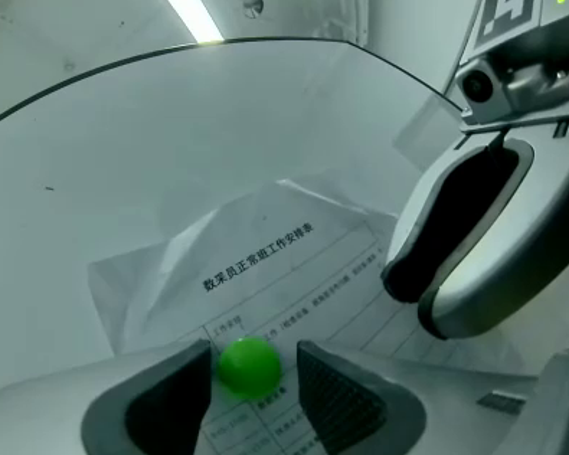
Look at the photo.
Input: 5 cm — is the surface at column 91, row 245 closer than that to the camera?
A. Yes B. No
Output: B. No
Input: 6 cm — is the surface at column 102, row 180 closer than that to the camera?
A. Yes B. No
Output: B. No
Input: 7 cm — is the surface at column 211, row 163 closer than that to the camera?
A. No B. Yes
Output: A. No
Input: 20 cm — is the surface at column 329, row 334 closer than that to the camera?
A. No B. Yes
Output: B. Yes
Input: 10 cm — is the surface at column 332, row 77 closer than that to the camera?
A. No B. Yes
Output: A. No
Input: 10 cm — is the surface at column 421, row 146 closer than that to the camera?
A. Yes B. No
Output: B. No
